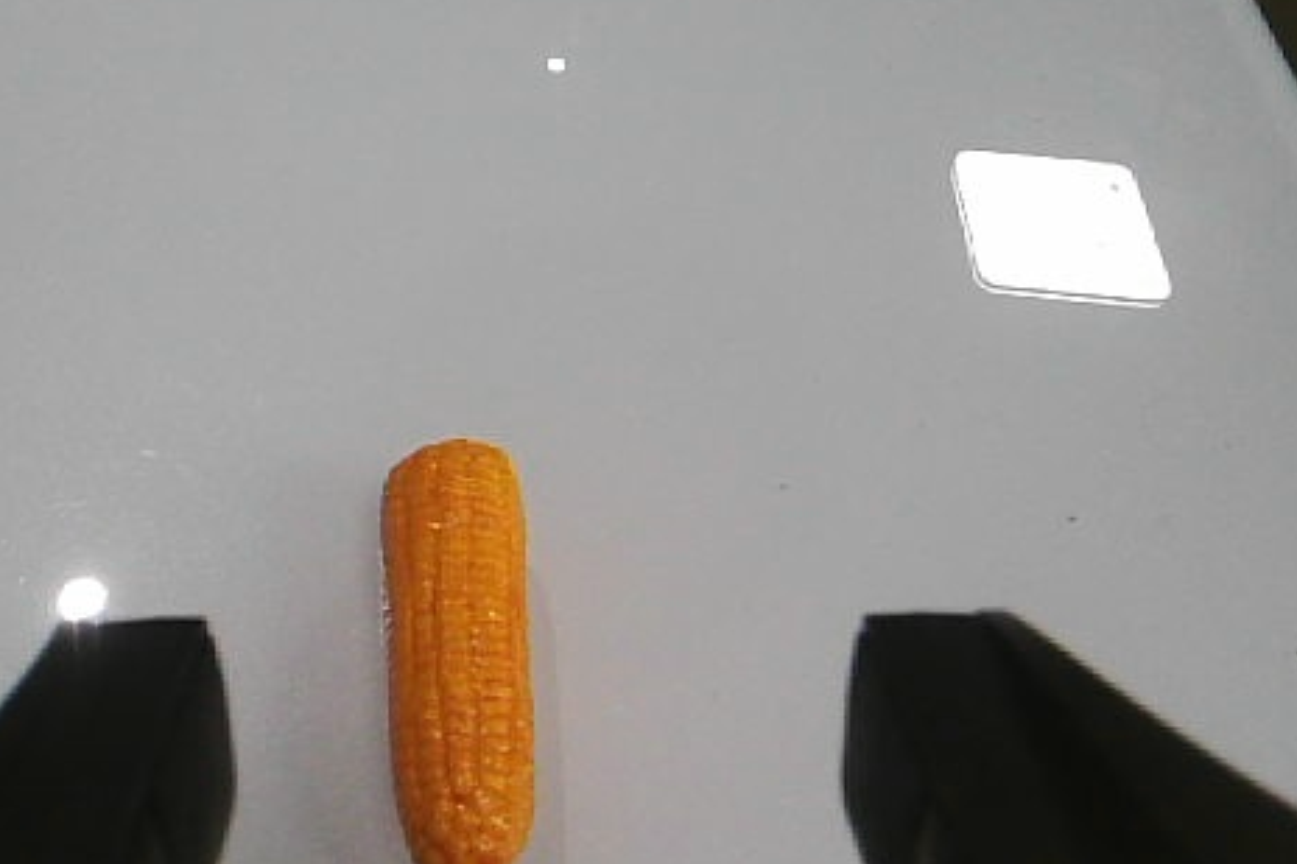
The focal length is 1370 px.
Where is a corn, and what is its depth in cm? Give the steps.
Location: (459, 669)
Opposite edges: (389, 679), (532, 673)
Size in pixels = sqrt((532 - 389)^2 + (679 - 673)^2) = 143 px
True size ≈ 3.9 cm
Depth = focal length * true size / size in pixels = 1370 * 3.9 / 143 = 37.4 cm
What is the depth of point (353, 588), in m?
0.43
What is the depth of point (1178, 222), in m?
0.58
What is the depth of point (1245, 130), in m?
0.62
